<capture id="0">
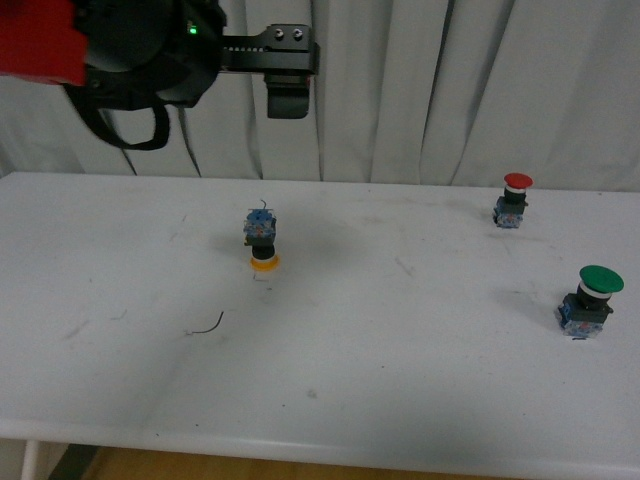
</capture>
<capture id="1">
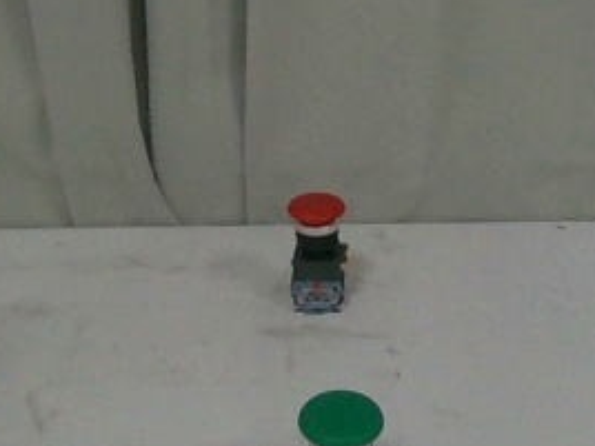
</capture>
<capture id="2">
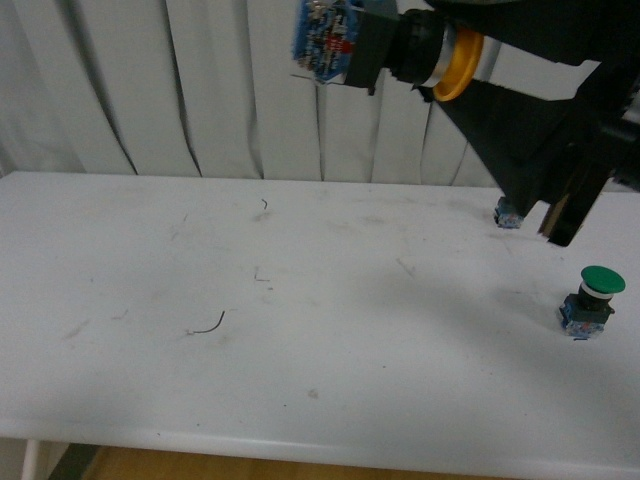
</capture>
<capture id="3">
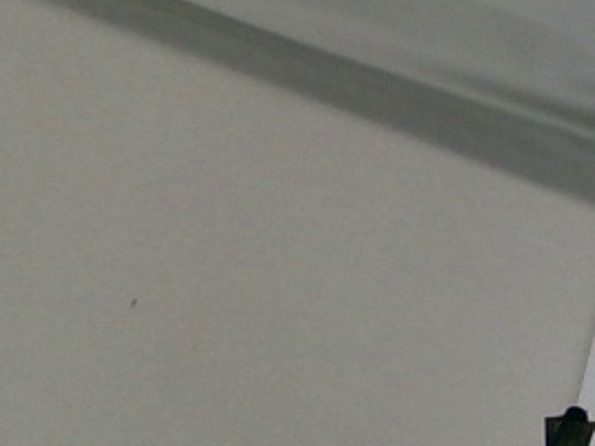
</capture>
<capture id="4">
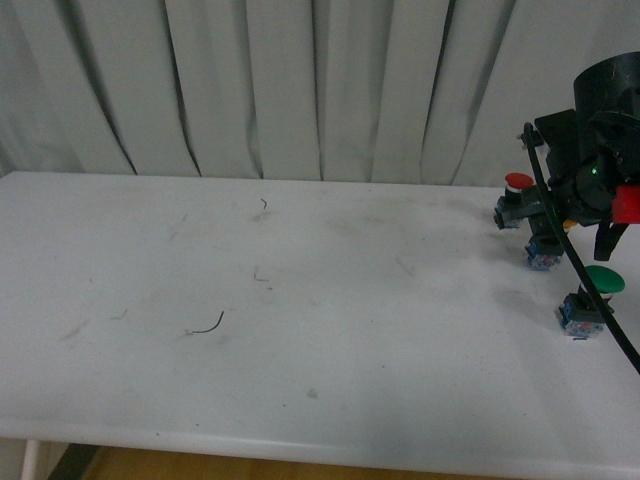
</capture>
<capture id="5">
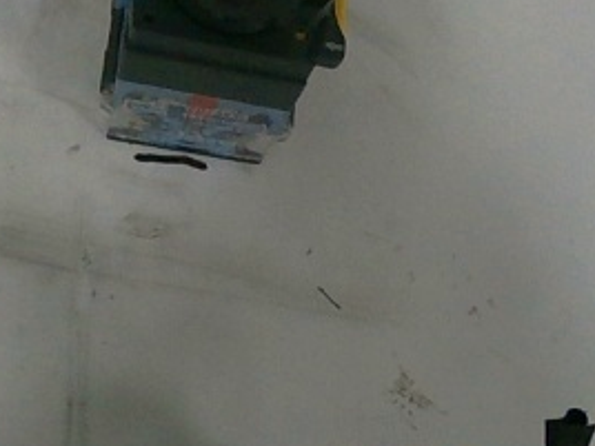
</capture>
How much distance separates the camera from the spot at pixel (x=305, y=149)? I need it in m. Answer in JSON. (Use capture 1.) {"value_m": 0.674}
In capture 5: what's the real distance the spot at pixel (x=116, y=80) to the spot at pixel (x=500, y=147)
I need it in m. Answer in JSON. {"value_m": 0.094}
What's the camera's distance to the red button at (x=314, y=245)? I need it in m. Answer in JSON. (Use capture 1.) {"value_m": 0.582}
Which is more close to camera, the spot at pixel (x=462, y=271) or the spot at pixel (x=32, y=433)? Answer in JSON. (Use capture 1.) {"value": "spot at pixel (x=32, y=433)"}
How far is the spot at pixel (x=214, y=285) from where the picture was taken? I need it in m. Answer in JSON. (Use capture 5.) {"value_m": 0.177}
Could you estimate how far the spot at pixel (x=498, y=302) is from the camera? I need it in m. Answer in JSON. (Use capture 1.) {"value_m": 0.607}
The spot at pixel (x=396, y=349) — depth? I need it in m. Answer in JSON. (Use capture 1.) {"value_m": 0.563}
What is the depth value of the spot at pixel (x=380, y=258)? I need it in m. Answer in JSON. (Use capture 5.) {"value_m": 0.189}
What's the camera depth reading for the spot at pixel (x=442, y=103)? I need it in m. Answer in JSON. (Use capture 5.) {"value_m": 0.207}
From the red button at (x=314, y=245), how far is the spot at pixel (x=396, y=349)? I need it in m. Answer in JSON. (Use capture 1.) {"value_m": 0.087}
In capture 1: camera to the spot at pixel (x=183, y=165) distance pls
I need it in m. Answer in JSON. {"value_m": 0.683}
